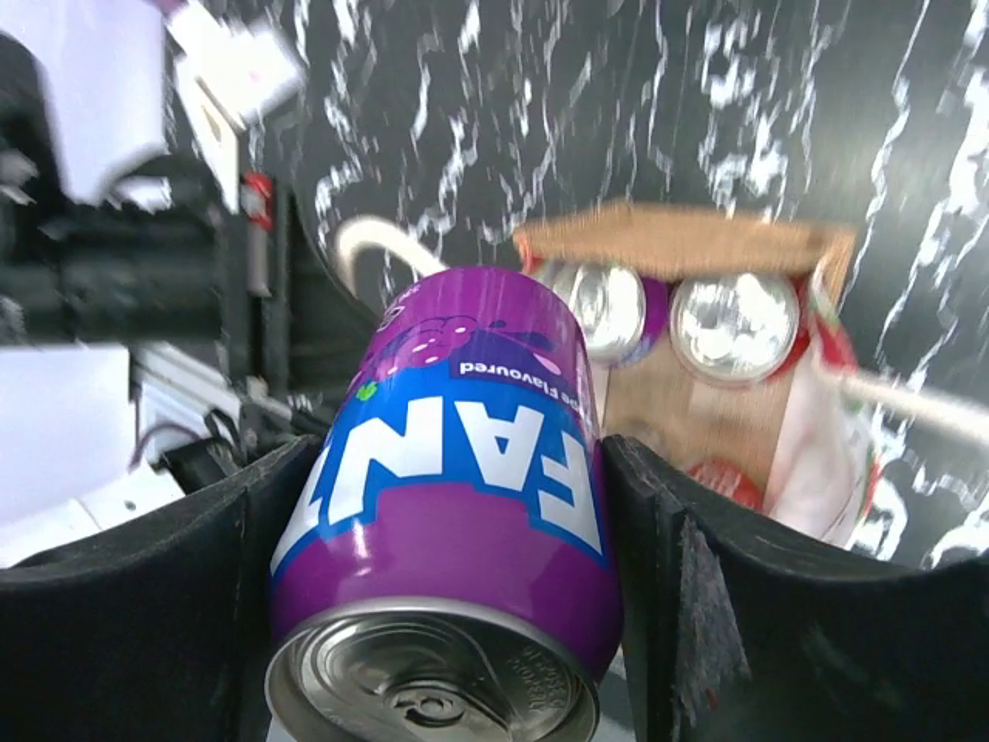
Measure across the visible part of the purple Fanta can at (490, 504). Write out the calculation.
Actual size ≈ 5.4 cm
Edge pixels: (299, 504), (604, 504)
Size in pixels = 604 - 299 = 305 px
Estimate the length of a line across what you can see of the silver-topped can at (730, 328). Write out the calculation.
Actual size ≈ 5.3 cm
Edge pixels: (671, 328), (798, 328)
Size in pixels = 798 - 671 = 127 px
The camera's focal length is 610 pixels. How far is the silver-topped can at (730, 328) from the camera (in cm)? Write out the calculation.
Distance from the camera = focal length × actual size / size in pixels = 610 × 5.3 / 127 = 25.5 cm
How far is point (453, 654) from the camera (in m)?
0.09
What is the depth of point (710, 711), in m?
0.08
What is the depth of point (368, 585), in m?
0.09
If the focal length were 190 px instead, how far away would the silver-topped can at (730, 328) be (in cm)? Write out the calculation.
Distance from the camera = focal length × actual size / size in pixels = 190 × 5.3 / 127 = 7.9 cm
